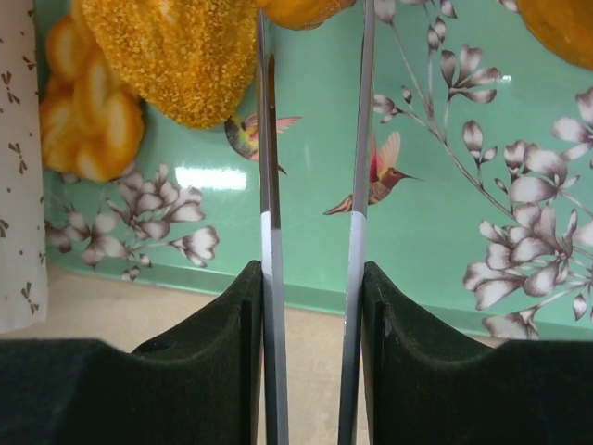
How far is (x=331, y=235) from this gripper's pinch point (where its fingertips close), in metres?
0.129

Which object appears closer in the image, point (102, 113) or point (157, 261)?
point (102, 113)

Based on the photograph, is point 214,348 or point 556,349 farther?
point 214,348

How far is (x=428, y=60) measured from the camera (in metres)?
0.260

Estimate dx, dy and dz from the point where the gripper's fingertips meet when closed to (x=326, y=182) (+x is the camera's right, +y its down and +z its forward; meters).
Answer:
(0.014, -0.045, 0.124)

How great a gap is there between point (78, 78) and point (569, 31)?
0.988ft

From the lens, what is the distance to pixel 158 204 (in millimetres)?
287

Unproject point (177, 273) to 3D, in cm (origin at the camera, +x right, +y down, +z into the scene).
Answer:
(-8.4, 3.6, 28.8)

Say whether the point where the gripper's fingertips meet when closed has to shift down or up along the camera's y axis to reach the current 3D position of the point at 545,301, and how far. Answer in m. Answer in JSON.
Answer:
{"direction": "down", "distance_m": 0.037}

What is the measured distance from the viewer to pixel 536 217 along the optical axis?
0.855 feet

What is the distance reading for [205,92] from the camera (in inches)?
9.35

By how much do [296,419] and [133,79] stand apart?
25.2cm

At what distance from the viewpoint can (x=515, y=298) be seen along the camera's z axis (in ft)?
0.874

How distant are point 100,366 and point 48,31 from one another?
0.293m

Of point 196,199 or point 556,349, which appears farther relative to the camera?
point 196,199

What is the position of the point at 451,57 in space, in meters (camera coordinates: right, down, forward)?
(0.102, -0.109, 0.258)

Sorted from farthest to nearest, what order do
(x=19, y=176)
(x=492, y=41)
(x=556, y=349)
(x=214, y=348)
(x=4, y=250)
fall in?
(x=492, y=41) → (x=19, y=176) → (x=4, y=250) → (x=214, y=348) → (x=556, y=349)

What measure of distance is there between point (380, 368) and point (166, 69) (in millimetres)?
202

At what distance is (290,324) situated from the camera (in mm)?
288

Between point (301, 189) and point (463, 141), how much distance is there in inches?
4.47

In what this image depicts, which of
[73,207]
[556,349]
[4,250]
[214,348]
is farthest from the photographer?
[73,207]

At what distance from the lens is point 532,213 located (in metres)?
0.261

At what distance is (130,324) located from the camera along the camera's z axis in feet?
0.988

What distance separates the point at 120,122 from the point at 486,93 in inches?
9.45

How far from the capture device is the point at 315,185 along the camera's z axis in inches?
10.81

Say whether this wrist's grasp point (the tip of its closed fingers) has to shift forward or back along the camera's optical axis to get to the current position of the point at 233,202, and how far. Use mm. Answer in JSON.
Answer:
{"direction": "forward", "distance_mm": 132}

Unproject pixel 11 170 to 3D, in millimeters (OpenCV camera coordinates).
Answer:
(-155, -28, 225)
